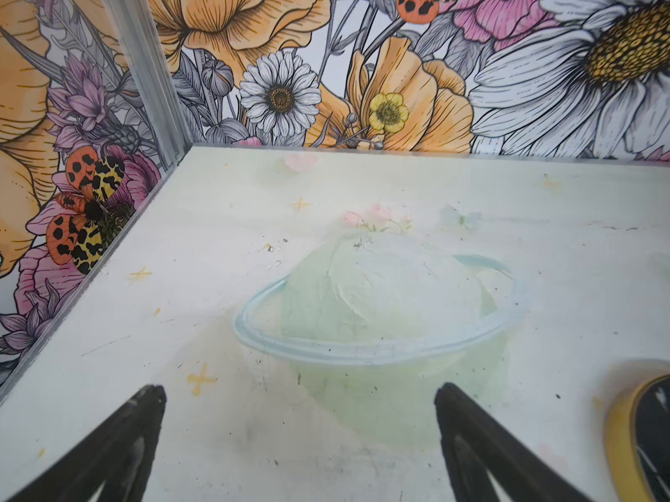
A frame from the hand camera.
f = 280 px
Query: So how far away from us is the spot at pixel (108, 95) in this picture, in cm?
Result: about 33.0 centimeters
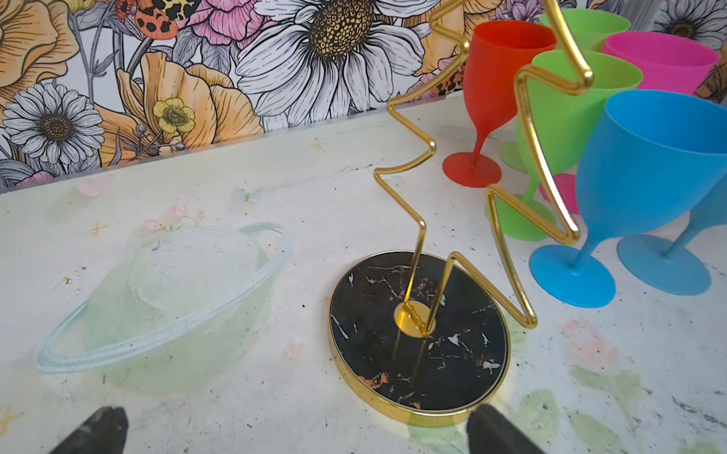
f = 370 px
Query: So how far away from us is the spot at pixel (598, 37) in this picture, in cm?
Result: about 42.1 centimeters
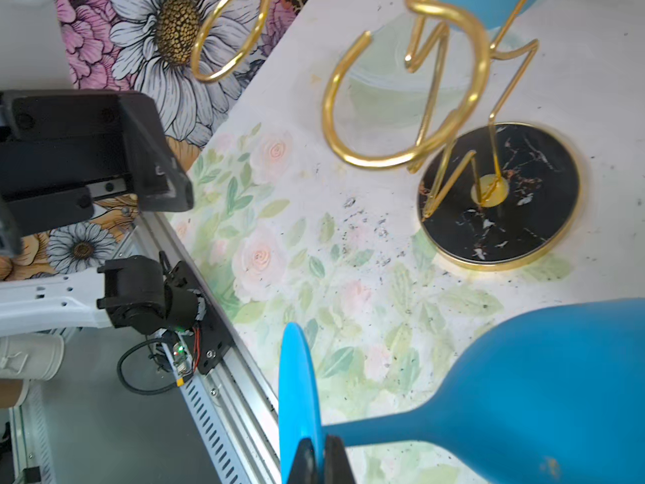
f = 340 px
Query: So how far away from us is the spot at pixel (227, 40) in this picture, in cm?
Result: about 67.2 centimeters
